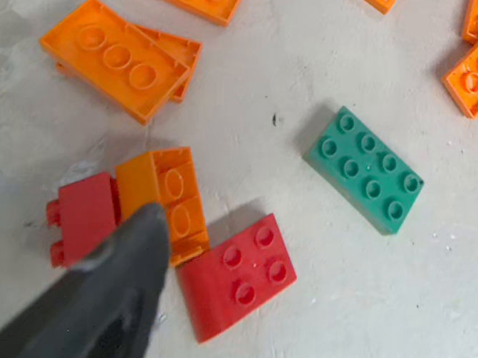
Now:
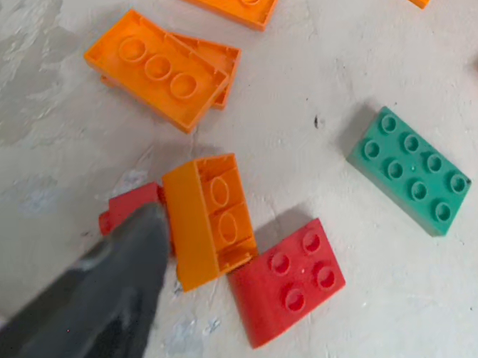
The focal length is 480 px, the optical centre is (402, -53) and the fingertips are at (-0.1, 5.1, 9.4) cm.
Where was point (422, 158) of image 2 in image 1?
[378, 158]
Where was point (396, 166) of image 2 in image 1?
[352, 164]
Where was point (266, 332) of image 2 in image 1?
[213, 326]
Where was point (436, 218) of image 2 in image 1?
[388, 216]
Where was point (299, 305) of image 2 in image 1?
[249, 299]
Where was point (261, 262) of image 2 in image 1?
[212, 255]
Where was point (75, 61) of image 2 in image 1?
[28, 47]
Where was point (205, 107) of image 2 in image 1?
[163, 99]
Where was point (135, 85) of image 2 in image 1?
[92, 74]
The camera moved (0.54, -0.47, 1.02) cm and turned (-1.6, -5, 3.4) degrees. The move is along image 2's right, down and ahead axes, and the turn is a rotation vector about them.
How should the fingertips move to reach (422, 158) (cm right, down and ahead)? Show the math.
Match in image 1: (378, 158)
Lens distortion: small
With the camera's turn undone = (378, 158) rotated by (1.6, 5, -3.4) degrees = (432, 142)
Parallax in y = 142 − 158 = -16 px
Pixels from centre = 142 − (-53) = 195 px
Depth = (focal length × move down − pixels from centre × move ahead) / parallax = (480 × (-0.47) − 195 × 1.02) / (-16) = (-225.6 − 198.9) / (-16) = -424.5 / (-16) = 26.5 cm
Right of the camera ≈ 1.1 cm
Down from the camera ≈ 11.0 cm
From the fingertips = (right, down, depth) − fingertips = (1.1, 11.0, 26.5) − (-0.1, 5.1, 9.4) = (1.2, 5.9, 17.1) cm
If I closed now, would that point be between the fingertips? no
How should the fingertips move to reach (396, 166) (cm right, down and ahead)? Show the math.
Match in image 1: (352, 164)
Lens distortion: small
With the camera's turn undone = (352, 164) rotated by (1.6, 5, -3.4) degrees = (407, 149)
Parallax in y = 149 − 166 = -17 px
Pixels from centre = 149 − (-53) = 202 px
Depth = (focal length × move down − pixels from centre × move ahead) / parallax = (480 × (-0.47) − 202 × 1.02) / (-17) = (-225.6 − 206.04) / (-17) = -431.64 / (-17) = 25.4 cm
Right of the camera ≈ -0.3 cm
Down from the camera ≈ 10.9 cm
From the fingertips = (right, down, depth) − fingertips = (-0.3, 10.9, 25.4) − (-0.1, 5.1, 9.4) = (-0.2, 5.8, 16.0) cm
If I closed now, would that point be between the fingertips? no
